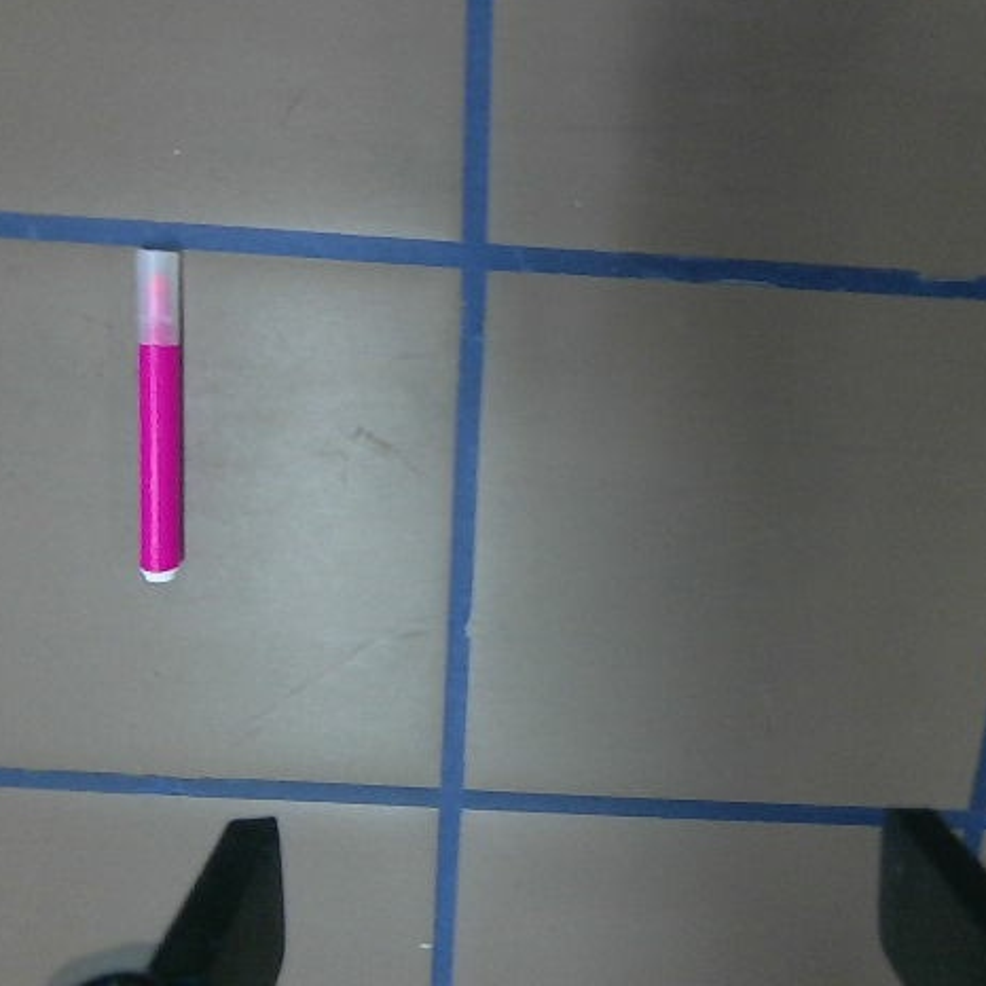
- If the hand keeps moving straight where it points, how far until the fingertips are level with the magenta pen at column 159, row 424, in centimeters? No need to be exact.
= 24
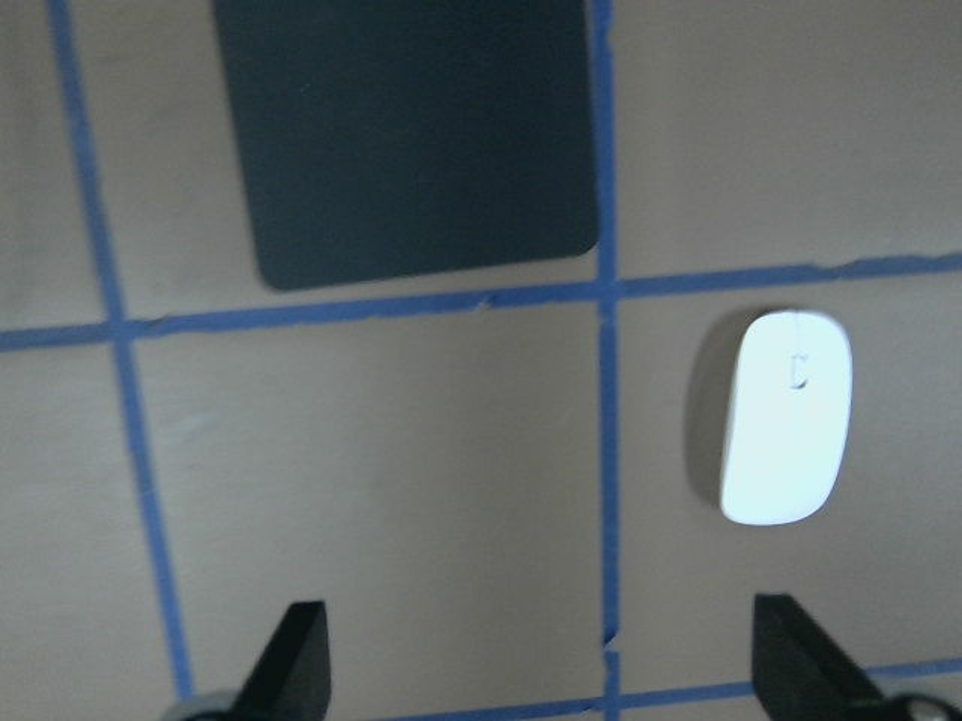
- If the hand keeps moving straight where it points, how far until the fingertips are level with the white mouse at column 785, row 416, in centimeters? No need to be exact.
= 20
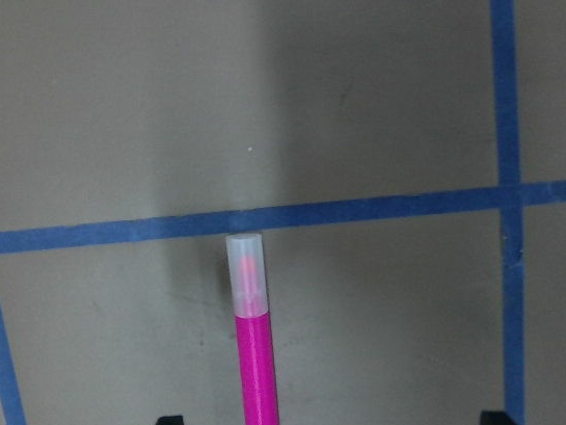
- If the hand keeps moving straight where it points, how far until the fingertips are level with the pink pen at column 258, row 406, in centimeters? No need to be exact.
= 6
